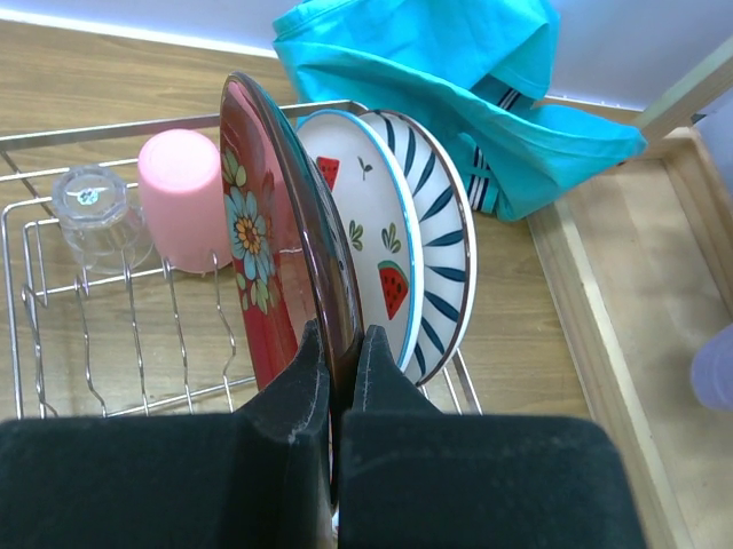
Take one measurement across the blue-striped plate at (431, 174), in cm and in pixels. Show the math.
Actual size ≈ 15.2 cm
Opposite edges: (408, 116), (449, 359)
Size in pixels = √((449 − 408)² + (359 − 116)²) = 246 px
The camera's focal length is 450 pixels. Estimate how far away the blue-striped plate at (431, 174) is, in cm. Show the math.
Distance from the camera = focal length × actual size ÷ size in pixels = 450 × 15.2 ÷ 246 = 27.8 cm
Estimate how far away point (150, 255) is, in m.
0.407
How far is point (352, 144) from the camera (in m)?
0.292
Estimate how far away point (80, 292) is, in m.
0.383
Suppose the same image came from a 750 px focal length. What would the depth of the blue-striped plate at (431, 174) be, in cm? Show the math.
Distance from the camera = focal length × actual size ÷ size in pixels = 750 × 15.2 ÷ 246 = 46.3 cm
